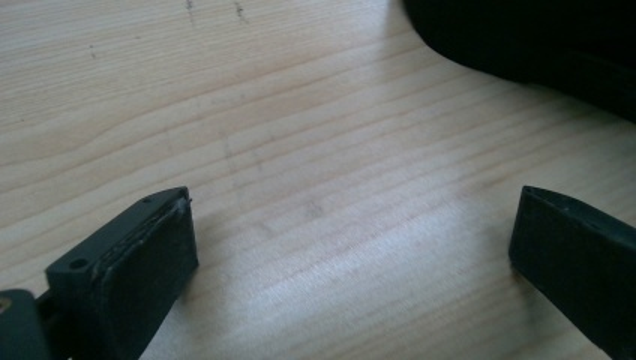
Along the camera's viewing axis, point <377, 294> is ten centimetres out.
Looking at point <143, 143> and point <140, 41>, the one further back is point <140, 41>.
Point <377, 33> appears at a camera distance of fourteen centimetres.
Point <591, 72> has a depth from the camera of twelve centimetres.
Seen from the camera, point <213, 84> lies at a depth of thirteen centimetres.
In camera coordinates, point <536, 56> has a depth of twelve centimetres.
